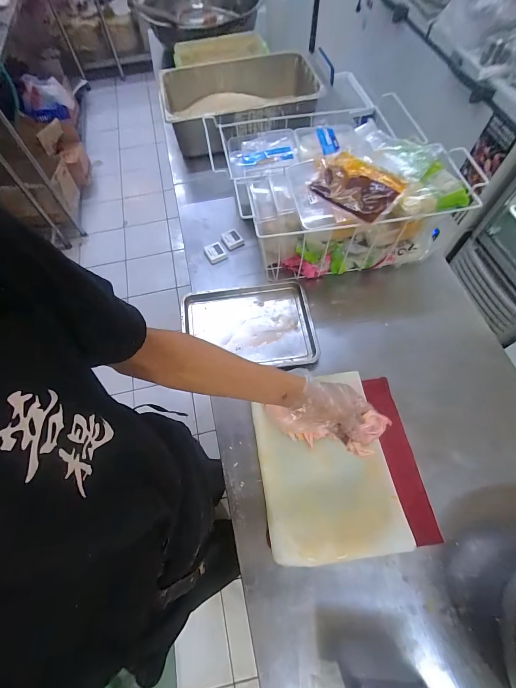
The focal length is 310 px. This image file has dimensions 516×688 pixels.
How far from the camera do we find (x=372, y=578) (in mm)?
533

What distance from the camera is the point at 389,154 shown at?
2.331 feet

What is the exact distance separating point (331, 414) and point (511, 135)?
1.373m

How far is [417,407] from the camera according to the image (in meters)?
0.686

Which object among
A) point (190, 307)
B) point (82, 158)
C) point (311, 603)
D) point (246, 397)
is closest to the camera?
point (246, 397)

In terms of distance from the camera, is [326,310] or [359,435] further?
[326,310]

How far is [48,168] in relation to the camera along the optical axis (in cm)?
195.1

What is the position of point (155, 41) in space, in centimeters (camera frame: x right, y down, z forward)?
(-50.1, -147.4, 152.4)

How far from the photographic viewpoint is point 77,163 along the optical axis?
2.096 meters

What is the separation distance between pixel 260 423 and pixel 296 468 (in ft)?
0.373

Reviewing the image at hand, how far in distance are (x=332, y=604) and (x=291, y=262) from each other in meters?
0.732

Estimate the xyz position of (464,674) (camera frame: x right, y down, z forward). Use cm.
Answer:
(32.7, 52.6, 48.9)

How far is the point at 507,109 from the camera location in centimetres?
112.3

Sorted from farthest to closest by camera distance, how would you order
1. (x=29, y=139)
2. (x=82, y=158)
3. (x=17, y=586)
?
(x=82, y=158)
(x=29, y=139)
(x=17, y=586)

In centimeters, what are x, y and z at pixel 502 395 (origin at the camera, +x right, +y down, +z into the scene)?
(51.0, 10.9, 65.6)

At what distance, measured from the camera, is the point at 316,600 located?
520mm

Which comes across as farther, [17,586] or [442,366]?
[442,366]

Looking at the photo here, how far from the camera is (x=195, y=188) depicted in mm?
1049

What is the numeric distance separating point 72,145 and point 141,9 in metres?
1.048

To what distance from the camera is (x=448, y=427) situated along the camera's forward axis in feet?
2.179

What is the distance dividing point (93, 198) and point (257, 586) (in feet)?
8.458

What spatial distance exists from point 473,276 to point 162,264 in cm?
167.0

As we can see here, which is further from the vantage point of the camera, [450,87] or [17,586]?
[450,87]
